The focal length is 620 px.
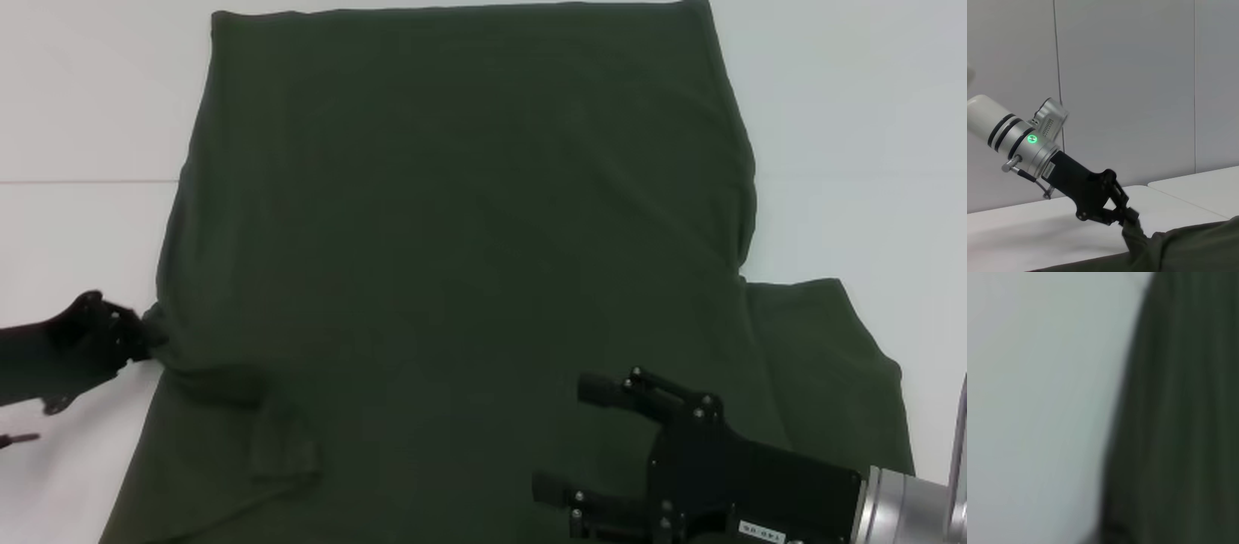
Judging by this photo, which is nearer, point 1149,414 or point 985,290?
point 985,290

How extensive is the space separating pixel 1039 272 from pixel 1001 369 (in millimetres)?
59

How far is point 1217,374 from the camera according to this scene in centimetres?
37.4

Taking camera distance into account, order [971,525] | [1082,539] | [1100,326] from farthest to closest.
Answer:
1. [1100,326]
2. [1082,539]
3. [971,525]

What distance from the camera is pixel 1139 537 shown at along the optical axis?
24.8 cm

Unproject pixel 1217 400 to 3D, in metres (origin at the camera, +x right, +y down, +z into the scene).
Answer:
(0.066, -0.004, 0.363)

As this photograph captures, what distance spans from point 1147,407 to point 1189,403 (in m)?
0.04

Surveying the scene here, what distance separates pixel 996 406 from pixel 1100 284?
0.363ft

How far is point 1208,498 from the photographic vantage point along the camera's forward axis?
0.32 metres

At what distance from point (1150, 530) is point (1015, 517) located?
0.07 m

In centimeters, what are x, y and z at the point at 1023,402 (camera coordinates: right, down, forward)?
(-2.9, -0.2, 23.0)

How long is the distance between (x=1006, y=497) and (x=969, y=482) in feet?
0.05

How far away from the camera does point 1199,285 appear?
0.40 metres

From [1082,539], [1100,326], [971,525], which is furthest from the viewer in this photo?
[1100,326]

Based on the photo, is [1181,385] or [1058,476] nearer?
[1058,476]

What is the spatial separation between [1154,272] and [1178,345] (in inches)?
1.77

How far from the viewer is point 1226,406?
369 millimetres

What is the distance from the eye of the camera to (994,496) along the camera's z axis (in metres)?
0.20

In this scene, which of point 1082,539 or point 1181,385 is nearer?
point 1082,539

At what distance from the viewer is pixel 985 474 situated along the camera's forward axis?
7.97 inches

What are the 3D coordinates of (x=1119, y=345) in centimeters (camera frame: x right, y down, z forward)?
(0.8, -3.0, 29.9)

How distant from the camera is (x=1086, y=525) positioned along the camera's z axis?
23.6cm

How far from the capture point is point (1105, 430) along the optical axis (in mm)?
266
